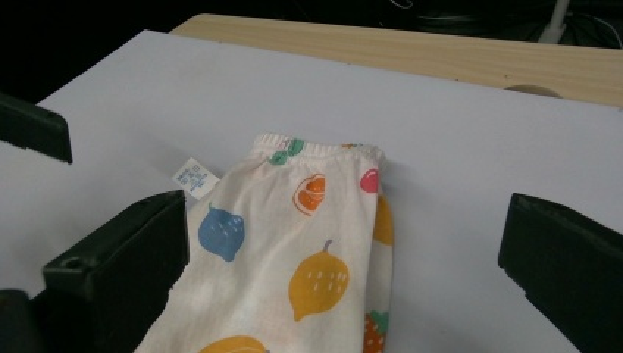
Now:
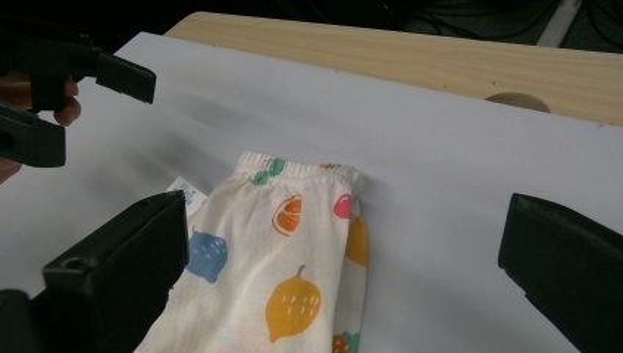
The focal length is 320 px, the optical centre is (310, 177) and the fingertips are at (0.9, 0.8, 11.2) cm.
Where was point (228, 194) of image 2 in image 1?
[245, 173]
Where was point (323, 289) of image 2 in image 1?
[352, 264]
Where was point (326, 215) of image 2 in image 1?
[353, 189]
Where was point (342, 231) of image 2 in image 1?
[370, 205]
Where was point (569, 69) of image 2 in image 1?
[580, 64]
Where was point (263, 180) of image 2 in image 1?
[282, 159]
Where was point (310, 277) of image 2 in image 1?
[337, 252]
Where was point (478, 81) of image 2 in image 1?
[490, 75]
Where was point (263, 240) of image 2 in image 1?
[283, 219]
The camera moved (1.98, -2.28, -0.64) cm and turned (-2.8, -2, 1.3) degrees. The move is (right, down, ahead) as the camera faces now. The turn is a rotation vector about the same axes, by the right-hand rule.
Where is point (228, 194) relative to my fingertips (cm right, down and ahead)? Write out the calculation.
Same point in image 1: (245, 173)
Lens distortion: small
With the camera's turn undone = (245, 173) rotated by (2.8, 2, -1.3) degrees = (256, 159)
Disparity in y = 159 - 194 = -35 px
Pixels from centre = 159 - 177 = -18 px
Depth = (focal length * move down - pixels from centre * move ahead) / disparity = (320 * (-2.28) - (-18) * (-0.64)) / (-35) = (-729.6 - 11.52) / (-35) = -741.12 / (-35) = 21.2 cm
Right of the camera = (x - centre x) * depth / focal length = (228 - 310) * 21.2 / 320 = -5.4 cm
Down from the camera = (y - centre y) * depth / focal length = (194 - 177) * 21.2 / 320 = 1.1 cm
From the fingertips = (right, down, depth) - fingertips = (-5.4, 1.1, 21.2) - (0.9, 0.8, 11.2) = (-6.3, 0.3, 10.0) cm
Between the fingers? no
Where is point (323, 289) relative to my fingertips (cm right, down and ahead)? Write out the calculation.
Same point in image 1: (352, 264)
Lens distortion: small
With the camera's turn undone = (352, 264) rotated by (2.8, 2, -1.3) degrees = (365, 247)
Disparity in x = 365 - 323 = 42 px
Pixels from centre = 365 - 310 = 55 px
Depth = (focal length * move right - pixels from centre * move ahead) / disparity = (320 * 1.98 - 55 * (-0.64)) / 42 = (633.6 - (-35.2)) / 42 = 668.8 / 42 = 15.9 cm
Right of the camera = (x - centre x) * depth / focal length = (323 - 310) * 15.9 / 320 = 0.6 cm
Down from the camera = (y - centre y) * depth / focal length = (289 - 177) * 15.9 / 320 = 5.6 cm
From the fingertips = (right, down, depth) - fingertips = (0.6, 5.6, 15.9) - (0.9, 0.8, 11.2) = (-0.3, 4.8, 4.7) cm
Between the fingers? no
